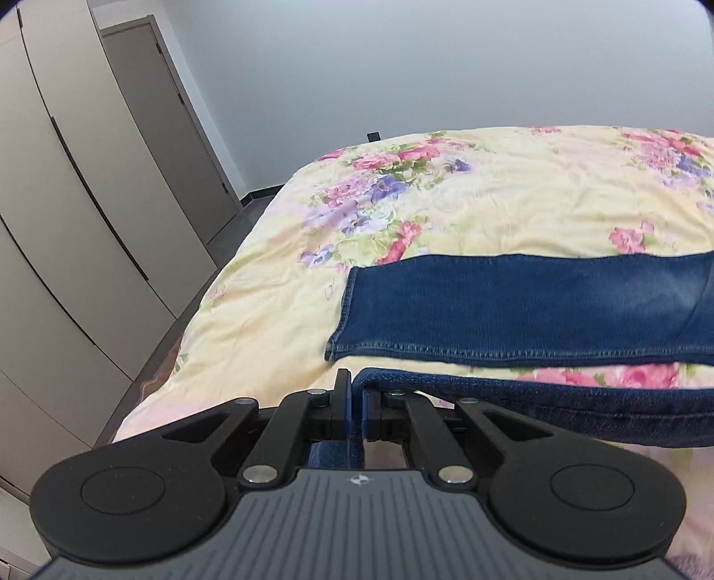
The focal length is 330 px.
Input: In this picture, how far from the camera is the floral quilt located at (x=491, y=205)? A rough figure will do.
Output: About 54 cm.
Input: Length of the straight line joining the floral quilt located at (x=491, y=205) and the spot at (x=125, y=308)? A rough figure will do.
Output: Straight line: 155 cm.
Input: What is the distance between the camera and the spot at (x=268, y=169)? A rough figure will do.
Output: Roughly 256 cm from the viewpoint.
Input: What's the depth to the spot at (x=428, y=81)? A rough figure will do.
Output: 165 cm.
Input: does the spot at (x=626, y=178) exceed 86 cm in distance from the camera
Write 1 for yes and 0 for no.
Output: 0
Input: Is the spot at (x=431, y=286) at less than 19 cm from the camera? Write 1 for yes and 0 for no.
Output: 0
